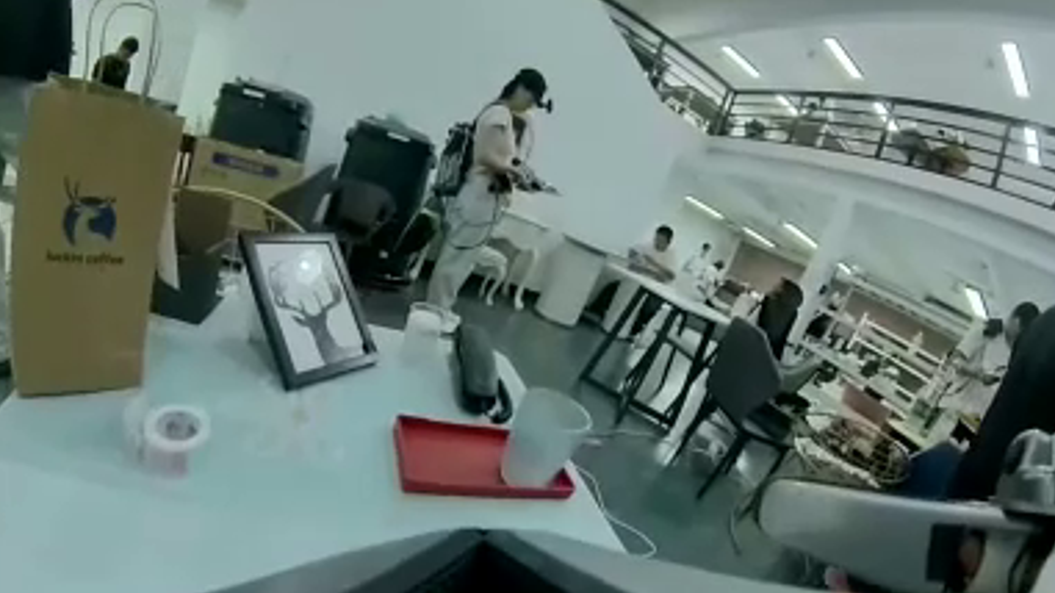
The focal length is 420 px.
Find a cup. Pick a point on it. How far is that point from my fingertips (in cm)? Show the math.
Where the fingertips would meet: at (503, 515), depth ≈ 11.0 cm
Cup: at (546, 439), depth ≈ 41.8 cm
Forward = object depth − fingertip depth = 41.8 − 11.0 = 30.8 cm
Right of the fingertips ≈ 6.6 cm
Down from the fingertips ≈ 6.6 cm
Straight-line distance = √(forward² + right² + down²) = √(30.8² + 6.6² + 6.6²) = 32.2 cm
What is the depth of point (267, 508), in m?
0.308
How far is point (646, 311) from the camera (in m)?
3.407
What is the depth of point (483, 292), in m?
3.366
